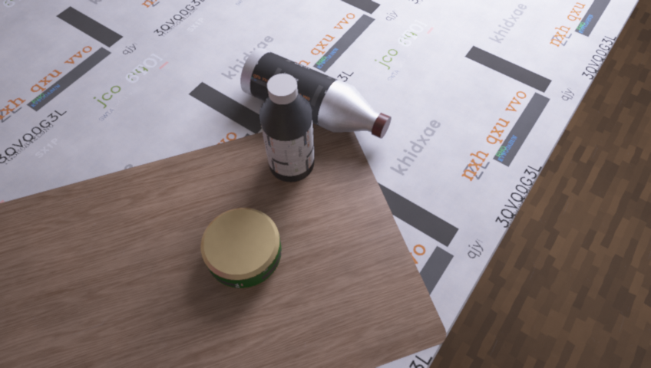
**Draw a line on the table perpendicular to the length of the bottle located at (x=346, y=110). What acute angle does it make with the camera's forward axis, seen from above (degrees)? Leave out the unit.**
30

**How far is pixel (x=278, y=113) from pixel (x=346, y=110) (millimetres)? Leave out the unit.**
115

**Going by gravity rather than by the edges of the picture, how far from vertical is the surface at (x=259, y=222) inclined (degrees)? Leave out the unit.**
90

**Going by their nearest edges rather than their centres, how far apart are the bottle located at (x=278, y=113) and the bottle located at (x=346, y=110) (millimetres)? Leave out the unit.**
25

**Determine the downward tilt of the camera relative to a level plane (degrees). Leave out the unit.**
59

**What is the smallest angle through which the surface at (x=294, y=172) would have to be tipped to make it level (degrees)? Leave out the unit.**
90

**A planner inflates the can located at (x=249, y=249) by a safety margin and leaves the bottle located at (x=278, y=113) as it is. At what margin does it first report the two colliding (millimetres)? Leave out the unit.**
62

